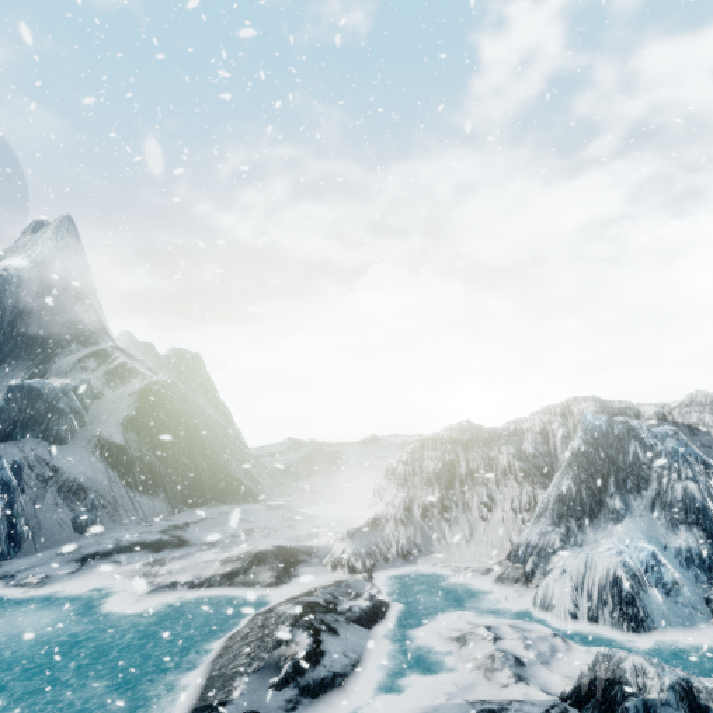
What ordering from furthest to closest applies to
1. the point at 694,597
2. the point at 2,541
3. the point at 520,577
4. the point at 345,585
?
the point at 2,541
the point at 345,585
the point at 520,577
the point at 694,597

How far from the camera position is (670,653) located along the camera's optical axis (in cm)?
991

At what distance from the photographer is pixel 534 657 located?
9652 millimetres

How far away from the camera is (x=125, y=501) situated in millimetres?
29633

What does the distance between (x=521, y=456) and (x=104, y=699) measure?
17.0 m

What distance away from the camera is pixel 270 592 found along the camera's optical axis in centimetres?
1574

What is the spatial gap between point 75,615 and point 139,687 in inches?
264

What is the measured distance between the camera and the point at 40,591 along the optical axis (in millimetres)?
18299

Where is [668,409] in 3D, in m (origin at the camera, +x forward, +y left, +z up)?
(20.11, -14.61, -2.51)

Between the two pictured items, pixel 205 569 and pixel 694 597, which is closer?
pixel 694 597

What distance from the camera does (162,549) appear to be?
22.3 metres

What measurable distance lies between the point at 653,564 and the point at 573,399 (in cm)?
1155

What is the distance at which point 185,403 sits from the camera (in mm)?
39610

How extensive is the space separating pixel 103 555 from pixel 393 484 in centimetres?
1394

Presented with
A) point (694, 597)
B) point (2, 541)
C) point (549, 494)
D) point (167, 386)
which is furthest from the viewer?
point (167, 386)

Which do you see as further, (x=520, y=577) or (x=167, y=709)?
(x=520, y=577)

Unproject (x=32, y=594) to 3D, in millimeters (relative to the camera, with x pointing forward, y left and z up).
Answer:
(18120, 12384, -9212)

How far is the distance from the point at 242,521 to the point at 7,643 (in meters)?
14.1

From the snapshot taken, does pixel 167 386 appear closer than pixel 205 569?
No

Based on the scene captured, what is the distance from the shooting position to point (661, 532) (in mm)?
13910

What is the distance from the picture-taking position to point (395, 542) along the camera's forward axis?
1817 cm

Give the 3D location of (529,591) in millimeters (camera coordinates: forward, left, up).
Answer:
(13543, -5372, -7265)

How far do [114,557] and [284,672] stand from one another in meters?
15.4
